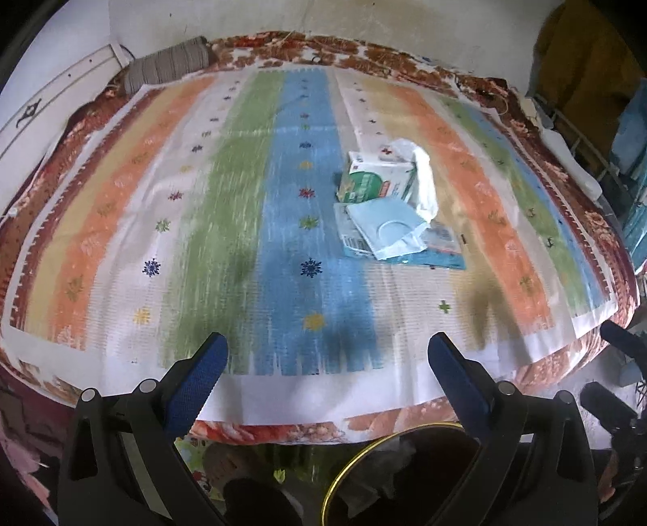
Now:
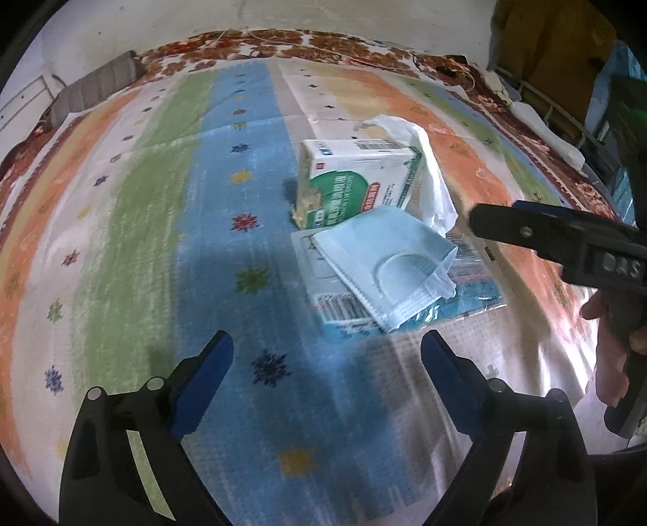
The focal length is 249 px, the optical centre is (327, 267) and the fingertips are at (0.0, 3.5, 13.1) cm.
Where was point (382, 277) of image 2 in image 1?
[380, 232]
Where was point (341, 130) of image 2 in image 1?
[376, 142]
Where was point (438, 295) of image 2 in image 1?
[413, 248]
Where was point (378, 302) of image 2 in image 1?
[376, 244]
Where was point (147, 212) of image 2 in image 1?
[241, 176]
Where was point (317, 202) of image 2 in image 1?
[352, 187]
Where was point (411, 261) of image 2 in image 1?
[398, 226]
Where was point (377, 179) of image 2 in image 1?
[388, 179]
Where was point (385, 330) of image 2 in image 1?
[377, 259]
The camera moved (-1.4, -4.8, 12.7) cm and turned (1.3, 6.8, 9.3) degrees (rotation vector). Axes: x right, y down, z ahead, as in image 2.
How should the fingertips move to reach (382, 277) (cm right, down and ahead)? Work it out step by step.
Match in image 1: (380, 232)
Lens distortion: too large to triangulate
Estimated depth: about 15.7 cm
Right of the camera = (x - centre x) * depth / focal length = (382 - 327) * 15.7 / 249 = 3.5 cm
Down from the camera = (y - centre y) * depth / focal length = (277 - 267) * 15.7 / 249 = 0.6 cm
From the fingertips = (right, down, depth) - fingertips = (3.5, 0.6, 15.7) - (0.0, 3.5, 13.1) = (3.5, -2.9, 2.6) cm
Would the fingertips close on that exact spot? no
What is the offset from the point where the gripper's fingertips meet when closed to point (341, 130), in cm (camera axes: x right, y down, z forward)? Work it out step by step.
Match in image 1: (376, 142)
Lens distortion: too large to triangulate
Estimated depth: about 29.2 cm
Right of the camera: about 1.8 cm
Down from the camera: about -18.0 cm
From the fingertips = (right, down, depth) - fingertips = (1.8, -18.0, 29.2) - (0.0, 3.5, 13.1) = (1.8, -21.5, 16.1) cm
Would the fingertips close on that exact spot? no
